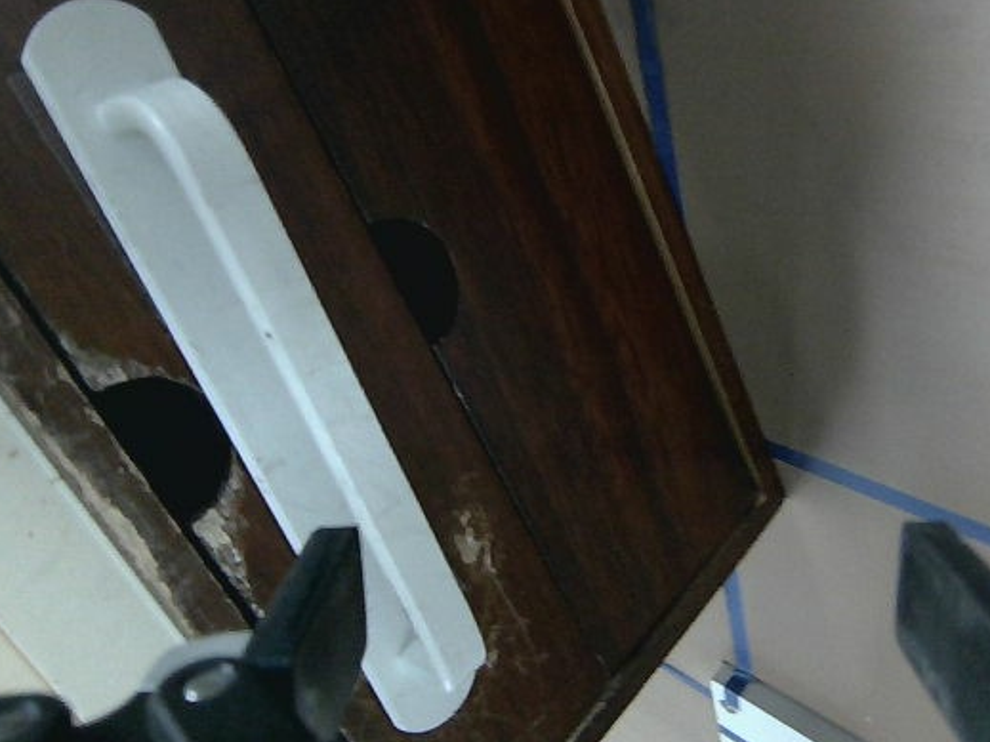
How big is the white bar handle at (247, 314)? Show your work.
Actual size ≈ 18.5 cm
Edge pixels: (72, 0), (462, 700)
Size in the image = √((462 − 72)² + (700 − 0)²) = 801 px
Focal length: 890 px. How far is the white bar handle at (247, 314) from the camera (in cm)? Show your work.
Distance = focal length × actual size ÷ size in the image = 890 × 18.5 ÷ 801 = 20.6 cm
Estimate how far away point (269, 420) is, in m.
0.201
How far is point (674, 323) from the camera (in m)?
0.318
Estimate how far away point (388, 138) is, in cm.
24.1
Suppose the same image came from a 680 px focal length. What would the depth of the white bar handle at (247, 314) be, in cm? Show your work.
Distance = focal length × actual size ÷ size in the image = 680 × 18.5 ÷ 801 = 15.7 cm
